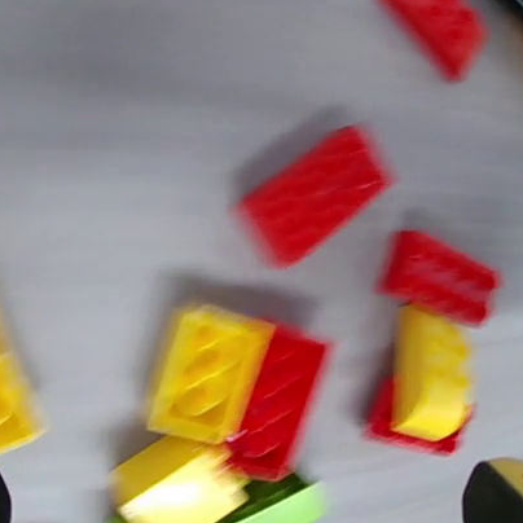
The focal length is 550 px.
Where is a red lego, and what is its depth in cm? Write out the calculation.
Position in the image: (297, 209)
Edge pixels: (292, 163), (339, 227)
Apparent size = √((339 − 292)² + (227 − 163)²) = 79 px
Physical size ≈ 3.3 cm
Depth = focal length × physical size ÷ apparent size = 550 × 3.3 ÷ 79 = 23.0 cm
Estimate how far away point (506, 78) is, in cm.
28.9
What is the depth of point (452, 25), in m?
0.247
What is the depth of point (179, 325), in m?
0.206
